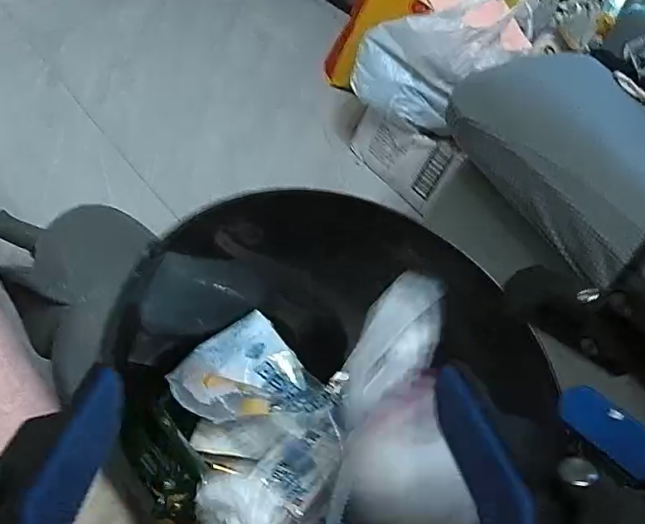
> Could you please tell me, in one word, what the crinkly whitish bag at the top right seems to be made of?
Plastic
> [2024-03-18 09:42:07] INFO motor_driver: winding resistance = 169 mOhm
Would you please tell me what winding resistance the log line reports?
The log line reports a winding resistance of 169 mOhm.
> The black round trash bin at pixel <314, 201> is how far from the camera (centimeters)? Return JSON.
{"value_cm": 26.7}
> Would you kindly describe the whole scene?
The camera looks down into a round black container holding crumpled clear and printed wrappers, with blue and black gripper parts around it. The floor is light grey, and at the upper right there is a whitish bag, something yellow, a printed box and a grey padded object.
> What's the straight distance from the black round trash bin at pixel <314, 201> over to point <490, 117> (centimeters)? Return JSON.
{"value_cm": 41.3}
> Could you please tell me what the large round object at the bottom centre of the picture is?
It is a black bin with crumpled wrappers inside.
